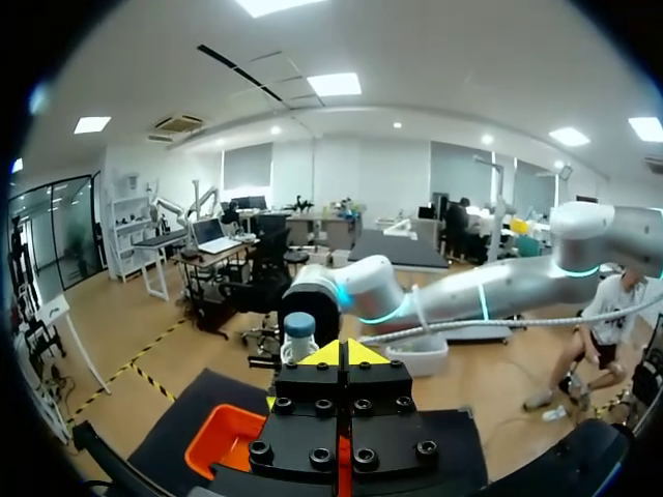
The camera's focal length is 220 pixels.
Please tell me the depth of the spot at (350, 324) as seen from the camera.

80.7 in

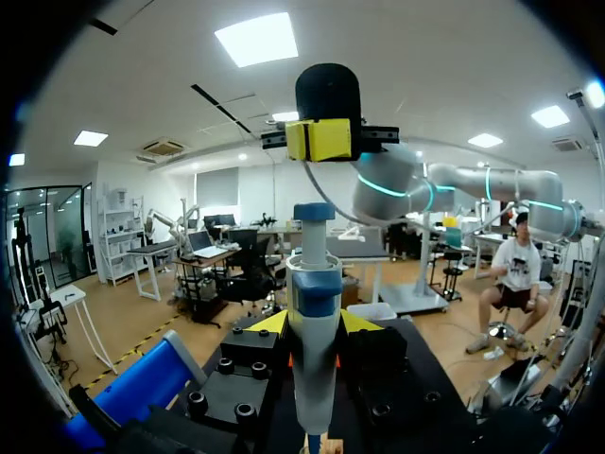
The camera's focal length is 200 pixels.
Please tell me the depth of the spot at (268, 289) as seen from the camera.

71.6 in

